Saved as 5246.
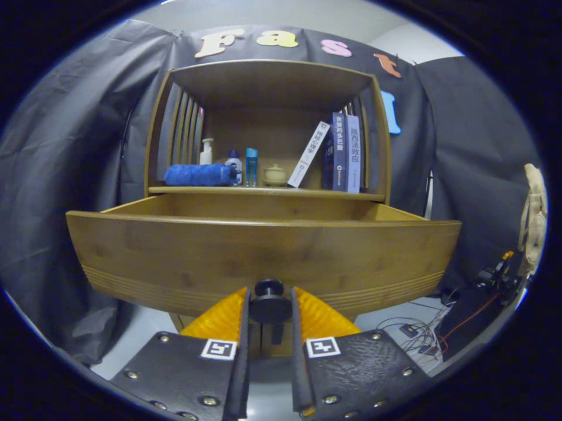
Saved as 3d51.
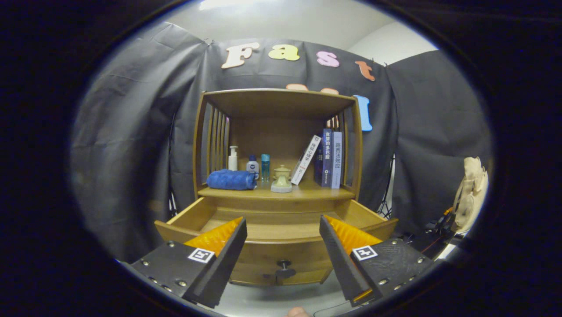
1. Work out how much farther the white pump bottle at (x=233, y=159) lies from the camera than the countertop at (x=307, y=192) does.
7 inches.
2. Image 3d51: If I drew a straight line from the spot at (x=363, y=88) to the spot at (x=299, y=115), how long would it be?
29 inches.
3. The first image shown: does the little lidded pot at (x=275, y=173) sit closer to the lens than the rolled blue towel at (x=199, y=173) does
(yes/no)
No.
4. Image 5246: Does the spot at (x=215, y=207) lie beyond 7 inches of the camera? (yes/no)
Yes.
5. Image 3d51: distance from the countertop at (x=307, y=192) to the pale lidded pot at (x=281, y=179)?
4 inches.
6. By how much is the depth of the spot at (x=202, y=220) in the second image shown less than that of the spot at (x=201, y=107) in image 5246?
9 inches.
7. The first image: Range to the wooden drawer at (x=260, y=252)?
6 inches.
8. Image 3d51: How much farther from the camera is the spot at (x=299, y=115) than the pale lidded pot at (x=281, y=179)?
8 inches.
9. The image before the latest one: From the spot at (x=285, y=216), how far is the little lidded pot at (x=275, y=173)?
9 inches.
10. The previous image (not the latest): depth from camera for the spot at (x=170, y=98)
23 inches.
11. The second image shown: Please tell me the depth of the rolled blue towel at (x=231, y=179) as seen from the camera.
18 inches.
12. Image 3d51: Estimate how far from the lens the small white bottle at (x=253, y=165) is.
27 inches.
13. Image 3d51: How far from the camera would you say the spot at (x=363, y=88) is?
35 inches.
